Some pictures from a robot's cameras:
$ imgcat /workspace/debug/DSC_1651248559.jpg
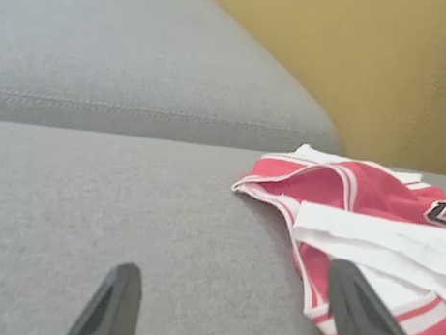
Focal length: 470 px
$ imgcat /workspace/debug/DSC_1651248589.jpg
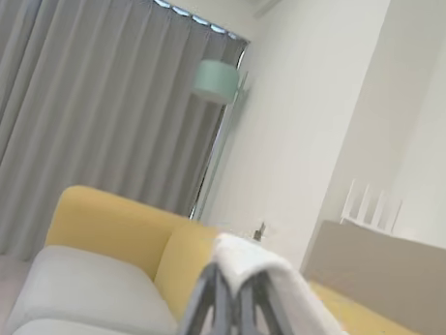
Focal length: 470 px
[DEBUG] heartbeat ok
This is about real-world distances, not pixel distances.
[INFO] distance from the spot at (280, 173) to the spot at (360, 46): 65.3 centimeters
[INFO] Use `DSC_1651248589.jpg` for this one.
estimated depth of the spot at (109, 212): 263.2 centimeters
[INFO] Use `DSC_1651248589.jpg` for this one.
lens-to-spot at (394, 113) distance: 188.0 centimeters
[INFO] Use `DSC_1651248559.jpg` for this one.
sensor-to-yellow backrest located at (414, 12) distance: 65.4 centimeters
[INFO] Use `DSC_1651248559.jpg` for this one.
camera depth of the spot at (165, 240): 27.4 centimeters
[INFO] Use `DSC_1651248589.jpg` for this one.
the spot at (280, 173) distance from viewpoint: 226.9 centimeters
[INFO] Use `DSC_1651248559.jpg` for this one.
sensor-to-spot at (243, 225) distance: 30.9 centimeters
